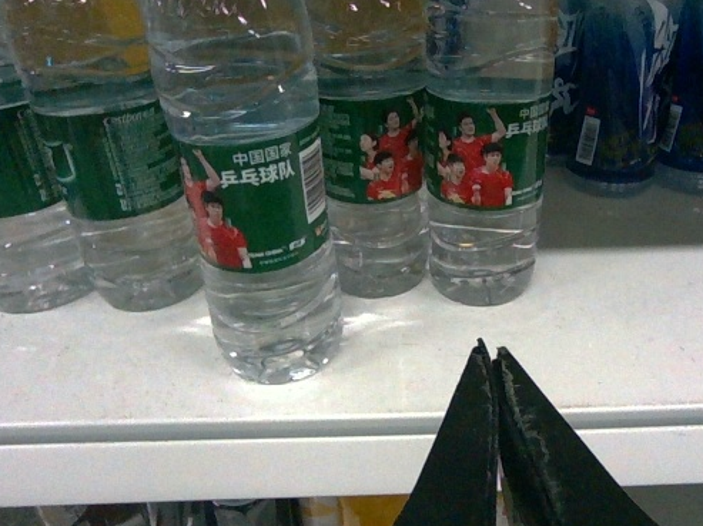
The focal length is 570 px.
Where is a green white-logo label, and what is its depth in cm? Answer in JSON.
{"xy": [255, 197], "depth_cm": 21.6}
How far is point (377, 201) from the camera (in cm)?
29.1
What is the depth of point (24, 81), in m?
0.25
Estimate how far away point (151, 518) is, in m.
0.47
